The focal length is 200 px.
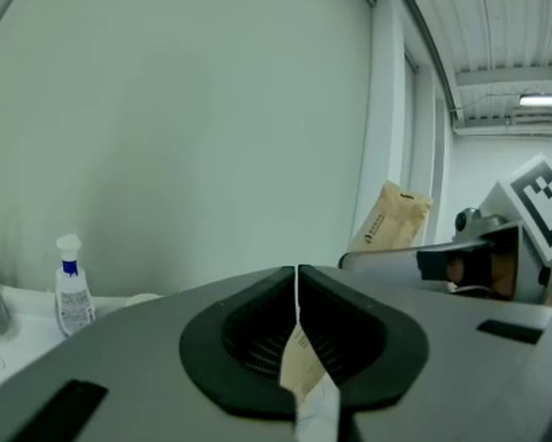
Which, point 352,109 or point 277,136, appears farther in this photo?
point 352,109

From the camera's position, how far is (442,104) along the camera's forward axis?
5.594 feet

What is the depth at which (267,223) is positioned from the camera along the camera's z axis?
27.66 inches

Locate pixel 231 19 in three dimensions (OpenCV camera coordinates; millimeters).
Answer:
(-154, -594, 420)

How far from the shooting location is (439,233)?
85.21 inches

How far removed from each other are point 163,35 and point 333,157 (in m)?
0.774

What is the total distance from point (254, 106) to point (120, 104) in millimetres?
372

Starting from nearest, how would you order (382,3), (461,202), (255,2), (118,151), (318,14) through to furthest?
(118,151) → (255,2) → (318,14) → (382,3) → (461,202)

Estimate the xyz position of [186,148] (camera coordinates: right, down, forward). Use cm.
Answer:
(-23.4, -17.6, 47.6)

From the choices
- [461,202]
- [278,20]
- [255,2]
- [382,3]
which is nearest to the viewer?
[255,2]

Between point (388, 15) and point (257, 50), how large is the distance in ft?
3.730

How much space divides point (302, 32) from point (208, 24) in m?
0.413

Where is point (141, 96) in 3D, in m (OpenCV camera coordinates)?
(-0.325, -0.272, 0.373)

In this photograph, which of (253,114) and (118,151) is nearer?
(118,151)

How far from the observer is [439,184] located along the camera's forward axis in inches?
72.64

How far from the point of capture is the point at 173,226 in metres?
0.510

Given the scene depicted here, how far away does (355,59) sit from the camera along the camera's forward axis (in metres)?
0.813

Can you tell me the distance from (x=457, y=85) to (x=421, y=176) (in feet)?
4.775

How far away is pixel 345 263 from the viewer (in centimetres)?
16.0

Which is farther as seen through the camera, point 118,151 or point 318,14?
point 318,14

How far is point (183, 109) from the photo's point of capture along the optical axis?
0.442 m

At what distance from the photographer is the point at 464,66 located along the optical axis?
4.291 feet

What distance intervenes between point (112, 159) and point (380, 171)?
3.542ft
